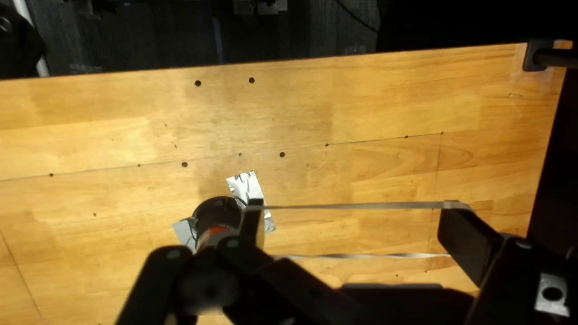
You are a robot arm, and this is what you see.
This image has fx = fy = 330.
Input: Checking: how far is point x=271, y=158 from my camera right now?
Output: 55.4 centimetres.
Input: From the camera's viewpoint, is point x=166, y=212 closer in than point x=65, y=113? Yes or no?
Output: No.
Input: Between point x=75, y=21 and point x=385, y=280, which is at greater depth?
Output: Point x=75, y=21.
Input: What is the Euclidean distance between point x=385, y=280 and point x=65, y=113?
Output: 64.8 centimetres.
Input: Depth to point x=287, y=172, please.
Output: 56.8 centimetres.
